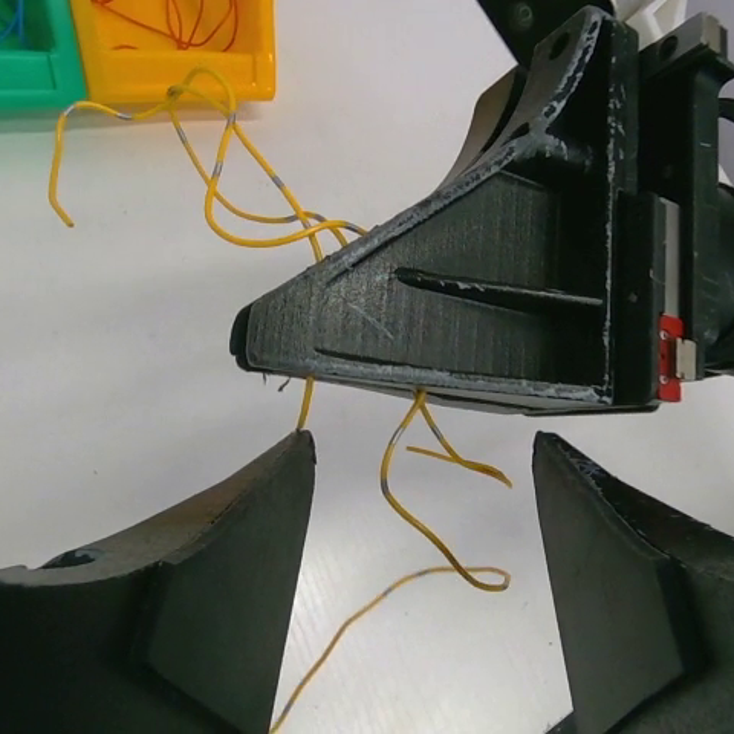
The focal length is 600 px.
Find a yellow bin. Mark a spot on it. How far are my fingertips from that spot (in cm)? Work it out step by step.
Where the fingertips would meet: at (421, 445), depth ~ 14.9 cm
Yellow bin: at (121, 31), depth ~ 40.3 cm
Forward = object depth - fingertip depth = 40.3 - 14.9 = 25.4 cm
Right of the fingertips ~ -20.7 cm
Down from the fingertips ~ -25.2 cm
Straight-line distance = sqrt(forward**2 + right**2 + down**2) = sqrt(25.4**2 + (-20.7)**2 + (-25.2)**2) = 41.3 cm
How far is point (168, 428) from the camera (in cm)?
33.1
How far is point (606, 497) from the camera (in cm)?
9.9
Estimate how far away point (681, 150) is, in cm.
15.1
